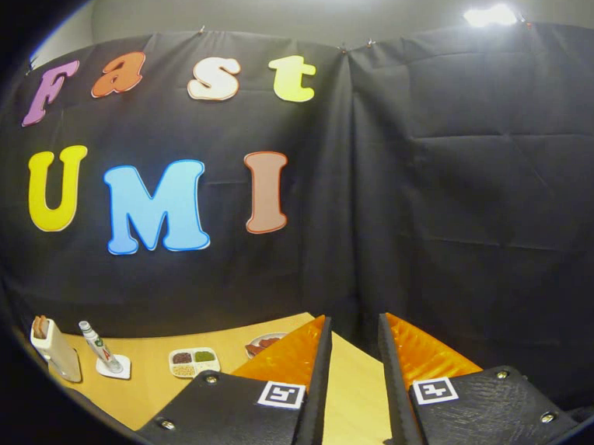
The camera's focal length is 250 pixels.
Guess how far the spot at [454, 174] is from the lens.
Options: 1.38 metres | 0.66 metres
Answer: 0.66 metres
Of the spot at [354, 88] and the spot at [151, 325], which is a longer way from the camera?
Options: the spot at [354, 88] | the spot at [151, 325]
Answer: the spot at [354, 88]
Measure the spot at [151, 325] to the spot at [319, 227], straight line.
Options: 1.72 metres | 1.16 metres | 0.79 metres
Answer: 0.79 metres
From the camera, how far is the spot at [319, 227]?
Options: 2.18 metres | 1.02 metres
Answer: 1.02 metres
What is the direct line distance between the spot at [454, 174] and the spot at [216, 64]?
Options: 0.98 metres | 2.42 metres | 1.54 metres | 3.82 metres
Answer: 0.98 metres
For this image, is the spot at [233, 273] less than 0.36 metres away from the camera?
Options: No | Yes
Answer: No
